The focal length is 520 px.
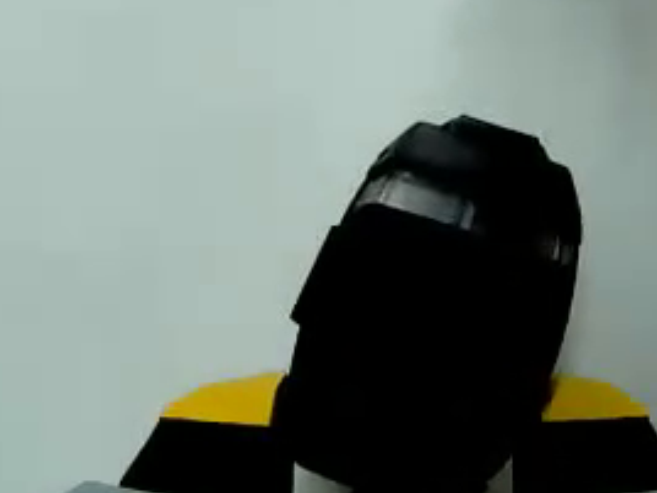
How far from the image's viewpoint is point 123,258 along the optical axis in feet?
0.601

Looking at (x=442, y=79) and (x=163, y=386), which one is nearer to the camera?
(x=163, y=386)

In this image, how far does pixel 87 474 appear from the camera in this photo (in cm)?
15.3

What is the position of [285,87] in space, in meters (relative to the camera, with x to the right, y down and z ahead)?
(-0.019, -0.065, 0.208)

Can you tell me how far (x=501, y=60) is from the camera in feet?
0.669

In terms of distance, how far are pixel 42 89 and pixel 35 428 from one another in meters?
0.156

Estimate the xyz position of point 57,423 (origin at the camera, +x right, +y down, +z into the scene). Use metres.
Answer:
(-0.098, 0.067, 0.161)

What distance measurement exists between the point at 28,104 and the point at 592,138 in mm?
259

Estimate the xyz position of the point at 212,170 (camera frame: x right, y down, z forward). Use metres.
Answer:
(-0.045, -0.028, 0.195)

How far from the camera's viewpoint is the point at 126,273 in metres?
0.181

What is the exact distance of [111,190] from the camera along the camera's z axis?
0.642 feet

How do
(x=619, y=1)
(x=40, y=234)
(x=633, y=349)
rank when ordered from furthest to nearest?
1. (x=619, y=1)
2. (x=40, y=234)
3. (x=633, y=349)

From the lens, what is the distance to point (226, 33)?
223 mm

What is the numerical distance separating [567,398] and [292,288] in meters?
0.101

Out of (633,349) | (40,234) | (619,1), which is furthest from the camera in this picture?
(619,1)

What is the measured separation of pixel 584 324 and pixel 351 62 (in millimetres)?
140

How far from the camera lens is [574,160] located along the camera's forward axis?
181 mm

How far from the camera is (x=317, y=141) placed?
197 mm

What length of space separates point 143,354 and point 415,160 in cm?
12.7

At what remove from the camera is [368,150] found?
19.3cm

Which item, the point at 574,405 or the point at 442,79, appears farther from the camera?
the point at 442,79

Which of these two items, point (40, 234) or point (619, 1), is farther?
point (619, 1)

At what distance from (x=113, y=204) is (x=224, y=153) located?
4.9 cm
